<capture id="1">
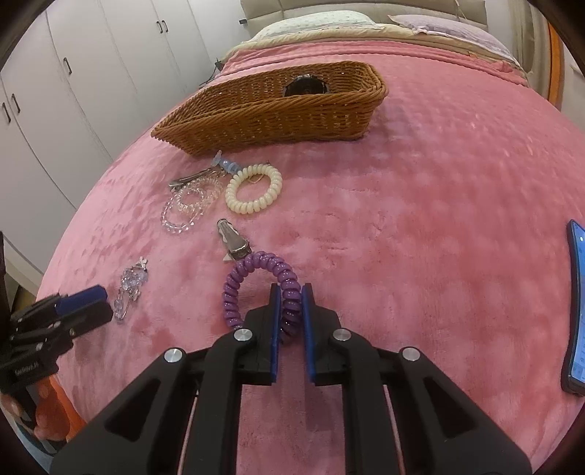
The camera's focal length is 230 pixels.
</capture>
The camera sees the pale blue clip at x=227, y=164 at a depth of 21.7 cm.
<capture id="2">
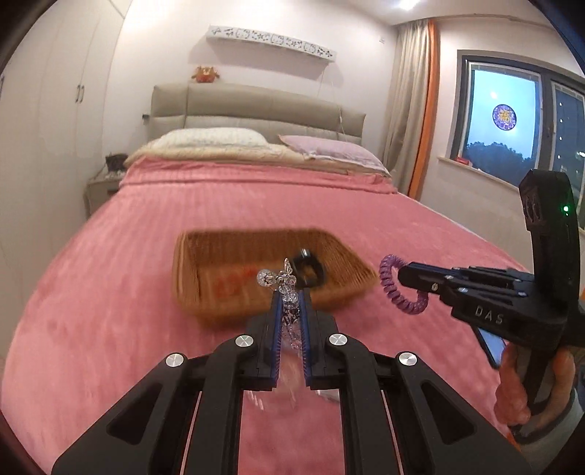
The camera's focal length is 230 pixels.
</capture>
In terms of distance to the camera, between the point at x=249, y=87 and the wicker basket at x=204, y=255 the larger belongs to the point at x=249, y=87.
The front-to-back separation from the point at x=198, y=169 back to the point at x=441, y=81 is 41.5 cm.
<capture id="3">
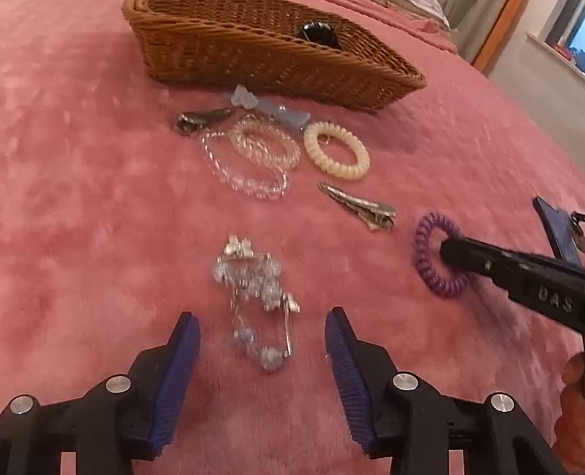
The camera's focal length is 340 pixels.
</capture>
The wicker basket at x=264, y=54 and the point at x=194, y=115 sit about 7.4 cm from each other.
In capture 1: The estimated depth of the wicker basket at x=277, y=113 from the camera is 19.2 cm.
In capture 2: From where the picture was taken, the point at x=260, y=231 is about 40.0 cm away.
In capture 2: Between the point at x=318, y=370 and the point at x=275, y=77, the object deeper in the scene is the point at x=275, y=77.
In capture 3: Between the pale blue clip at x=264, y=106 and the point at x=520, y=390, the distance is 27.7 cm.
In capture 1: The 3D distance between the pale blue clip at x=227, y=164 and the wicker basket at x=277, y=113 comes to 7.3 cm.
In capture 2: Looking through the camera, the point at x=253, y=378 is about 6.6 cm away.
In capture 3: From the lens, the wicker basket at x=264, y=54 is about 22.9 cm away.
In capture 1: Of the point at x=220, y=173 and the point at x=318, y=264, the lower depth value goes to the point at x=318, y=264.
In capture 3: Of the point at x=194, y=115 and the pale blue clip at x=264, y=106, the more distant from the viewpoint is the pale blue clip at x=264, y=106.
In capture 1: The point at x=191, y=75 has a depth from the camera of 134.3 cm.
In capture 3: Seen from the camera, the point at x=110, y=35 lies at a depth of 27.5 cm.
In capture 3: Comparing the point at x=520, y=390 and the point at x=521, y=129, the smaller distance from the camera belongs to the point at x=520, y=390.
